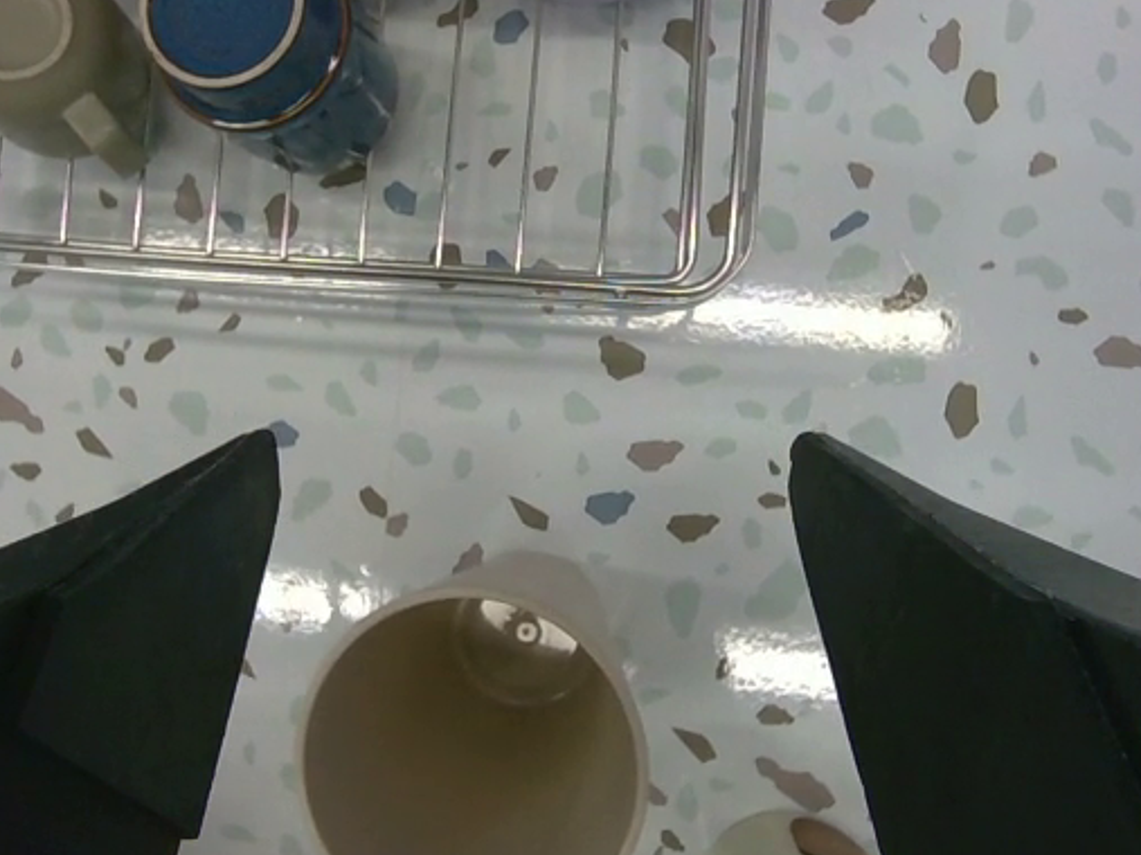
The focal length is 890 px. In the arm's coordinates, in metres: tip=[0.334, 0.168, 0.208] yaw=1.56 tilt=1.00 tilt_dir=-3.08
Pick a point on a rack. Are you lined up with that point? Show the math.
Rack: pixel (570, 156)
Where the gripper would land, going straight down: (594, 453)
Gap right in the image: about -0.009 m
Gap up in the image: about 0.116 m
Image right, in the arm's axes = (cos(yaw), sin(yaw)) = (cos(1.56), sin(1.56)) = (0.011, 1.000)
Image up, in the arm's axes = (-sin(yaw), cos(yaw)) = (-1.000, 0.011)
Move = gap right * image right + gap up * image up = -0.009 * (0.011, 1.000) + 0.116 * (-1.000, 0.011) = (-0.116, -0.008) m
New position = tip + move = (0.334, 0.168) + (-0.116, -0.008) = (0.218, 0.160) m
Length of the move = sqrt((-0.116)^2 + (-0.008)^2) = 0.116 m
Lined up (within 0.02 m)? 0.116 >= 0.02, so no
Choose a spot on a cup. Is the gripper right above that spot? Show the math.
Cup: pixel (30, 41)
Where the gripper would land, going straight down: (594, 453)
Gap right in the image: about -0.180 m
Gap up in the image: about 0.134 m
Image right, in the arm's axes = (cos(yaw), sin(yaw)) = (cos(1.56), sin(1.56)) = (0.011, 1.000)
Image up, in the arm's axes = (-sin(yaw), cos(yaw)) = (-1.000, 0.011)
Move = gap right * image right + gap up * image up = -0.180 * (0.011, 1.000) + 0.134 * (-1.000, 0.011) = (-0.136, -0.179) m
New position = tip + move = (0.334, 0.168) + (-0.136, -0.179) = (0.198, -0.011) m
Length of the move = sqrt((-0.136)^2 + (-0.179)^2) = 0.225 m
Lined up (within 0.02 m)? 0.225 >= 0.02, so no
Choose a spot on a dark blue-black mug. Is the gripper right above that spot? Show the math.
Dark blue-black mug: pixel (259, 37)
Where the gripper would land, going straight down: (594, 453)
Gap right in the image: about -0.088 m
Gap up in the image: about 0.118 m
Image right, in the arm's axes = (cos(yaw), sin(yaw)) = (cos(1.56), sin(1.56)) = (0.011, 1.000)
Image up, in the arm's axes = (-sin(yaw), cos(yaw)) = (-1.000, 0.011)
Move = gap right * image right + gap up * image up = -0.088 * (0.011, 1.000) + 0.118 * (-1.000, 0.011) = (-0.119, -0.087) m
New position = tip + move = (0.334, 0.168) + (-0.119, -0.087) = (0.215, 0.081) m
Length of the move = sqrt((-0.119)^2 + (-0.087)^2) = 0.147 m
Lined up (within 0.02 m)? 0.147 >= 0.02, so no
